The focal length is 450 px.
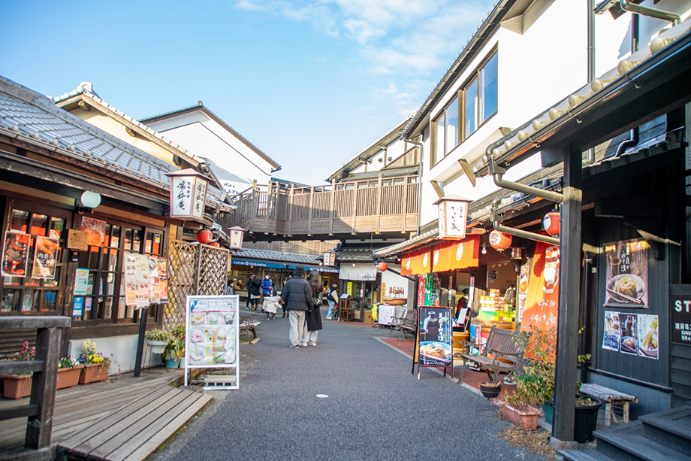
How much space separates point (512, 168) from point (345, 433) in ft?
23.1

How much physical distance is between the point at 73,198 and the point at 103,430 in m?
3.70

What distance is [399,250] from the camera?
14.4 meters

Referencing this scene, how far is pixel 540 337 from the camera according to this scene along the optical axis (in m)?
5.92

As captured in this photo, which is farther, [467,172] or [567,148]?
[467,172]

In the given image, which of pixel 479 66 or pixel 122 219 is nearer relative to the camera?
pixel 122 219

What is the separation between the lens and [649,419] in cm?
409

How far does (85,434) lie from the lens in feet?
13.8

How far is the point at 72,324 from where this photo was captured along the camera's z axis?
6.77 metres

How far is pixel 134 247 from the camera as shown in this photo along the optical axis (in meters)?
8.05

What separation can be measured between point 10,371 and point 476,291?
10.4 m

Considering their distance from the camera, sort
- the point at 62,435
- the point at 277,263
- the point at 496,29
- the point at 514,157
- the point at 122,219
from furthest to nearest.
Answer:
the point at 277,263, the point at 496,29, the point at 122,219, the point at 514,157, the point at 62,435

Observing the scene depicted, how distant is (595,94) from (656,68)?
0.56 m

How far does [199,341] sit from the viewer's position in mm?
7031

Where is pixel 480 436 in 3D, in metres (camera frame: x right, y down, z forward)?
(1.56, 2.39, 5.20)

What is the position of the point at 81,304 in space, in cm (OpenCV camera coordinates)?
(-411, 115, 698)

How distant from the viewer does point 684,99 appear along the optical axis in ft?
11.6

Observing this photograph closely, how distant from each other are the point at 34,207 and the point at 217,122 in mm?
23577

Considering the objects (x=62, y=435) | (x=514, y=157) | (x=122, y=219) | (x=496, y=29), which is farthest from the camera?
(x=496, y=29)

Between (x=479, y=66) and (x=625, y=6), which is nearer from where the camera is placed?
(x=625, y=6)

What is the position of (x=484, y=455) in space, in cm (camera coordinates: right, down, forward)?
(142, 230, 460)

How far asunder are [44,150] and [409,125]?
13.5 metres

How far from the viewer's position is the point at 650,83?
11.3 ft
